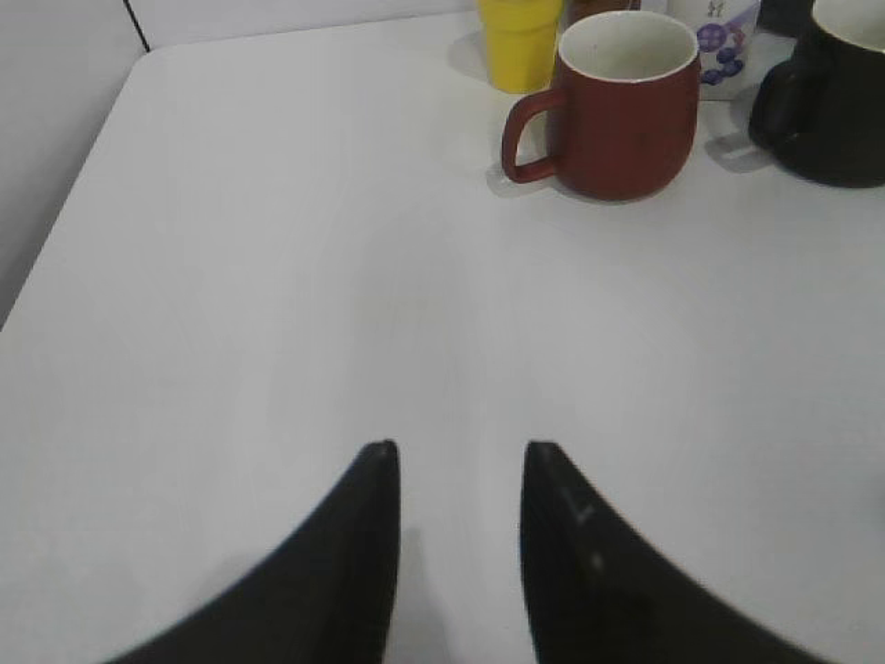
the black mug less than 150 millimetres from the end effector fingertips
Answer:
No
Quick one: lateral offset from the jaws to the small yellow paper cup at pixel [522, 39]? (Unit: mm) Roughly is fine.
Answer:
50 to the right
what sideways move puts the gripper in line with the squat dark red ceramic cup at pixel [621, 104]? (Unit: mm) Roughly is fine.
Answer:
91 to the right
For this image, determine the depth of the small yellow paper cup at pixel [522, 39]. (Unit: mm) Roughly is fine.
Answer:
476
How far up or down in the gripper frame must the TCP shift to be aligned with the squat dark red ceramic cup at pixel [621, 104]? (Unit: mm) Roughly is fine.
Answer:
47 up
150 millimetres forward along the gripper axis — would that still leave it short of the squat dark red ceramic cup at pixel [621, 104]?
Answer:
Yes
